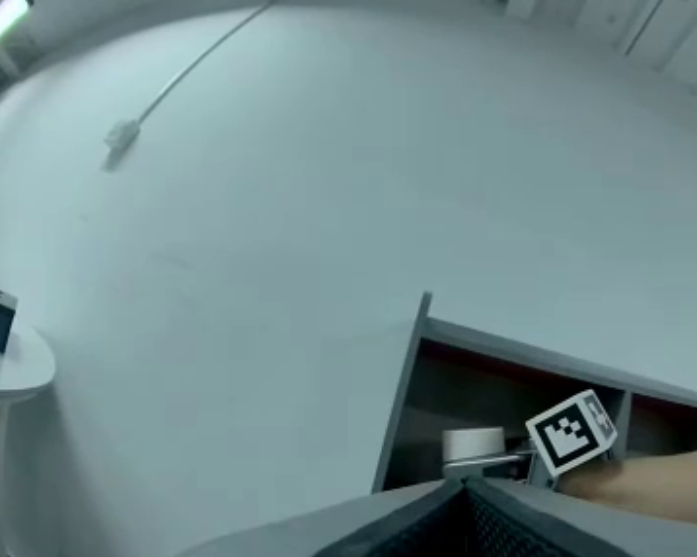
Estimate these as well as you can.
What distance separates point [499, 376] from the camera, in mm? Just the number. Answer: 411
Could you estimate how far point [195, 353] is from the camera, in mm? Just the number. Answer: 540
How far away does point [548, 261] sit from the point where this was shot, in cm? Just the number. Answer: 49.0
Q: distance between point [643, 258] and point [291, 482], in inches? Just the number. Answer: 33.9
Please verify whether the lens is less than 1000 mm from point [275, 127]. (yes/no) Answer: Yes.
